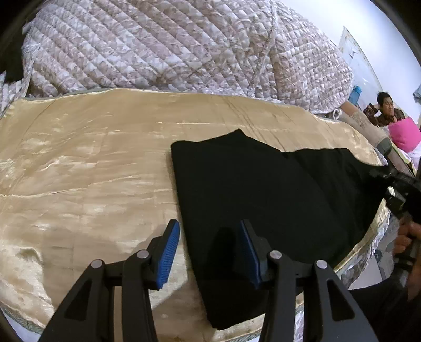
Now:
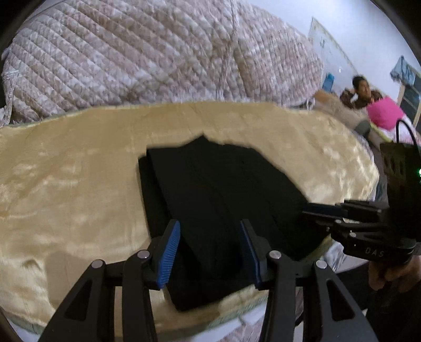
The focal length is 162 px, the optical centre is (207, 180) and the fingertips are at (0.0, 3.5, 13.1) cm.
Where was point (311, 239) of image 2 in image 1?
[333, 256]
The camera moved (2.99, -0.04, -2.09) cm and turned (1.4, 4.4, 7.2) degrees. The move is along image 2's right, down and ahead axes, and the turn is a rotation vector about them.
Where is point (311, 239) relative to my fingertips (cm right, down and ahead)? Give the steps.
Match in image 1: (333, 256)
Lens distortion: too large to triangulate
Estimated depth ≈ 16.2 cm
Right of the camera ≈ 12.9 cm
Down from the camera ≈ 7.4 cm
Offset = (right, down, depth) - fingertips = (12.9, 7.4, 16.2) - (0.0, 3.5, 13.1) = (12.9, 3.9, 3.1) cm
Is that point where the fingertips would close? no
